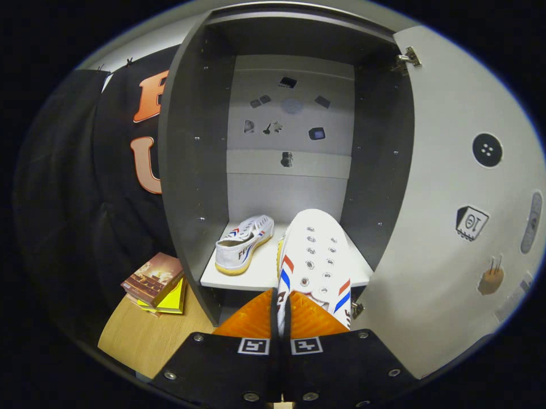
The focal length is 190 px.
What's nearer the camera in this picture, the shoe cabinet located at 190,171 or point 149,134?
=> The shoe cabinet located at 190,171.
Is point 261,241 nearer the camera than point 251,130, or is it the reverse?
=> Point 261,241.
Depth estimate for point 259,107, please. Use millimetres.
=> Around 450 mm.
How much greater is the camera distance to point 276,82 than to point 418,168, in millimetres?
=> Around 219 mm.
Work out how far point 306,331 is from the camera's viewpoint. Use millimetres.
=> Around 76 mm.
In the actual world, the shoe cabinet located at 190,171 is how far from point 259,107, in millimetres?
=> Around 315 mm.
